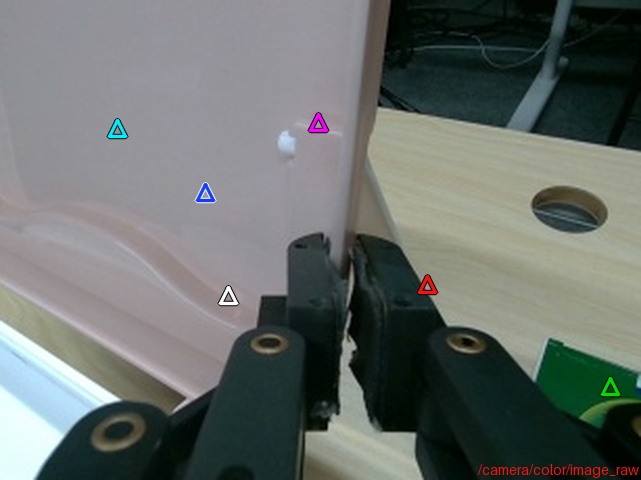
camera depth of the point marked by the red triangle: 312 mm
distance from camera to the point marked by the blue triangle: 170 mm
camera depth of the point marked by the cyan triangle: 176 mm
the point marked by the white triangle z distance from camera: 185 mm
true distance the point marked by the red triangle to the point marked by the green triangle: 143 mm
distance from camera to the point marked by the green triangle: 176 mm
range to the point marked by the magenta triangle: 123 mm
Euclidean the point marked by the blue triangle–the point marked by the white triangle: 44 mm
